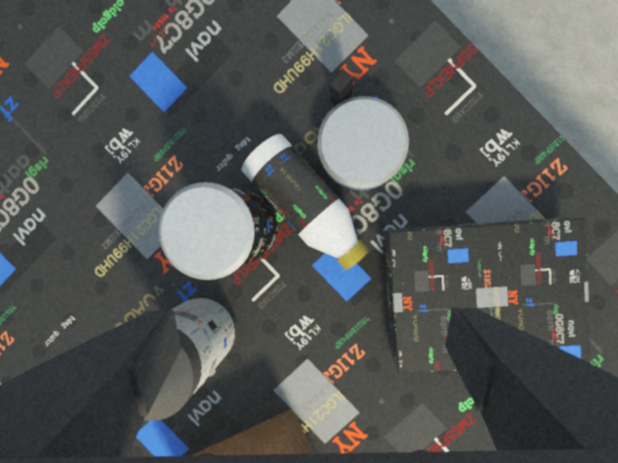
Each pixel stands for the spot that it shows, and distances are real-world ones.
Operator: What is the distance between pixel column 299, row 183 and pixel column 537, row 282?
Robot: Approx. 0.230 m.
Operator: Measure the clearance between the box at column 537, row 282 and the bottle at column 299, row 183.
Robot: Approx. 0.018 m.
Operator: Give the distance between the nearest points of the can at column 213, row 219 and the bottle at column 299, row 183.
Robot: Approx. 0.004 m.
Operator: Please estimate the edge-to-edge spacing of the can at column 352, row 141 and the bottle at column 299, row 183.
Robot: Approx. 0.009 m.
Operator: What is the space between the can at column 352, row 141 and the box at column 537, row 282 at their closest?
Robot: Approx. 0.044 m.
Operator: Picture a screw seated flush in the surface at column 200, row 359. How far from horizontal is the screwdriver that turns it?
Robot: Approx. 0°.
